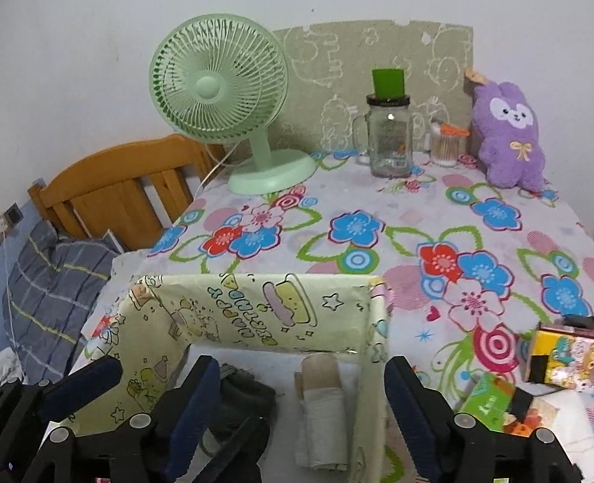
Of the two, the green desk fan located at (226, 98) and the yellow-green patterned box located at (255, 311), the one nearest the camera is the yellow-green patterned box.
The estimated depth of the rolled beige-and-white cloth located at (321, 413) from the camera is 7.2 inches.
Of the purple plush toy located at (512, 137) and the dark grey drawstring pouch located at (241, 389), the more distant from the viewpoint is the purple plush toy.
